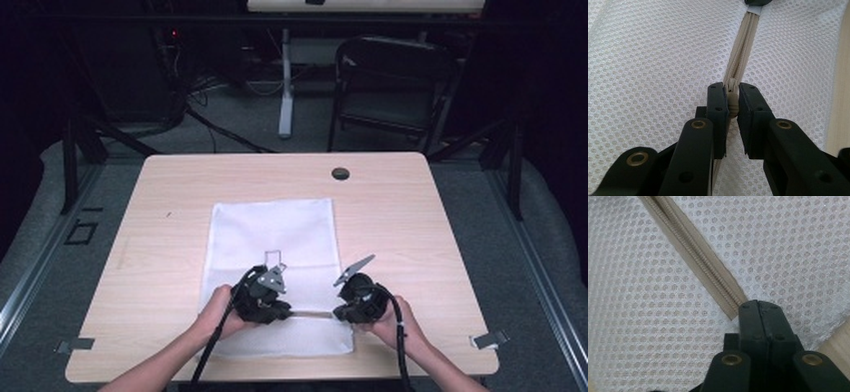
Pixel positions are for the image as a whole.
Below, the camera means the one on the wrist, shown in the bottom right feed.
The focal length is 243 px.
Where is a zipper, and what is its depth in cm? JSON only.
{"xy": [692, 246], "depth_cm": 12.3}
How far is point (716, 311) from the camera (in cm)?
11.7
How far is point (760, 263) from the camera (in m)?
0.117
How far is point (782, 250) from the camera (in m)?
0.116
